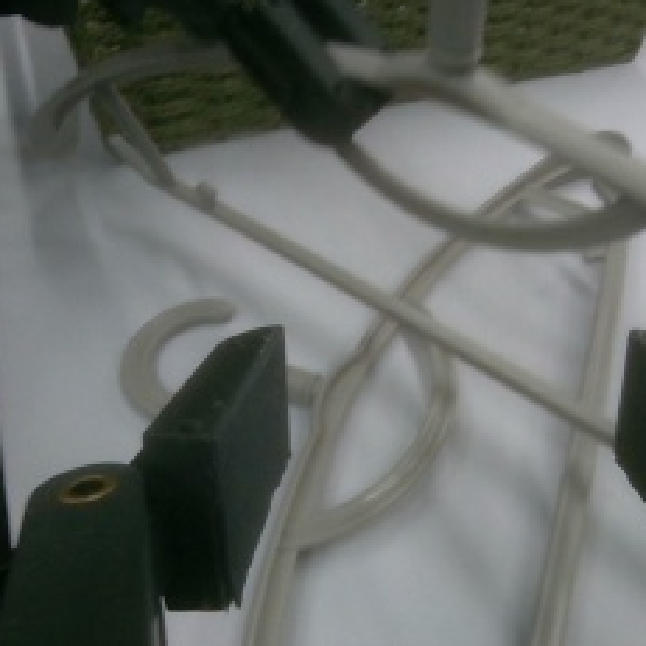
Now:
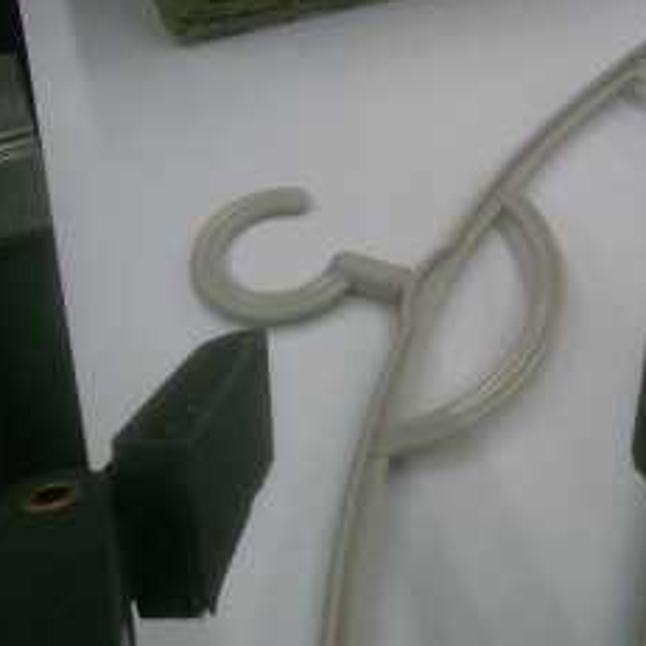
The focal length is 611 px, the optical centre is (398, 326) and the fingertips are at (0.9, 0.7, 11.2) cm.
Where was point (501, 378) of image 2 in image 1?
[401, 473]
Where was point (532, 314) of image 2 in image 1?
[427, 416]
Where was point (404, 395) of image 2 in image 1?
[312, 494]
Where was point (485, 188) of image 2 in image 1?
[392, 297]
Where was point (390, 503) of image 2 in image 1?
[296, 594]
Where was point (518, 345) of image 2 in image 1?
[415, 443]
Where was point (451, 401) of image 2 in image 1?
[358, 495]
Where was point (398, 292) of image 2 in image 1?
[310, 396]
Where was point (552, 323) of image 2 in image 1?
[443, 424]
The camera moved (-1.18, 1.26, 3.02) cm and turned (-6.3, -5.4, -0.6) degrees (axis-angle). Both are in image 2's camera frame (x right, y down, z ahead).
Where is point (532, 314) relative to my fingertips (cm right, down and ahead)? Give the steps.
Match in image 1: (427, 416)
Lens distortion: small
Corrected for the turn = (427, 416) rotated by (6.3, 5.4, 0.6) degrees = (484, 349)
Parallax in x = 484 - 532 = -48 px
Pixels from centre = 484 - 398 = 86 px
Depth = (focal length * move right - pixels from centre * move ahead) / parallax = (611 * (-1.18) - 86 * 3.02) / (-48) = (-720.98 - 259.72) / (-48) = -980.7 / (-48) = 20.4 cm
Right of the camera = (x - centre x) * depth / focal length = (532 - 398) * 20.4 / 611 = 4.5 cm
Down from the camera = (y - centre y) * depth / focal length = (314 - 326) * 20.4 / 611 = -0.4 cm
Offset = (right, down, depth) - fingertips = (4.5, -0.4, 20.4) - (0.9, 0.7, 11.2) = (3.6, -1.1, 9.2) cm
If I closed now, would that point be between the fingertips? no
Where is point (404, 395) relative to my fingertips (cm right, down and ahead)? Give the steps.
Match in image 1: (312, 494)
Lens distortion: small
Corrected for the turn = (312, 494) rotated by (6.3, 5.4, 0.6) degrees = (370, 422)
Parallax in x = 370 - 404 = -34 px
Pixels from centre = 370 - 398 = -28 px
Depth = (focal length * move right - pixels from centre * move ahead) / parallax = (611 * (-1.18) - (-28) * 3.02) / (-34) = (-720.98 - (-84.56)) / (-34) = -636.42 / (-34) = 18.7 cm
Right of the camera = (x - centre x) * depth / focal length = (404 - 398) * 18.7 / 611 = 0.2 cm
Down from the camera = (y - centre y) * depth / focal length = (395 - 326) * 18.7 / 611 = 2.1 cm
Offset = (right, down, depth) - fingertips = (0.2, 2.1, 18.7) - (0.9, 0.7, 11.2) = (-0.7, 1.4, 7.5) cm
If I closed now, would that point be between the fingertips? no
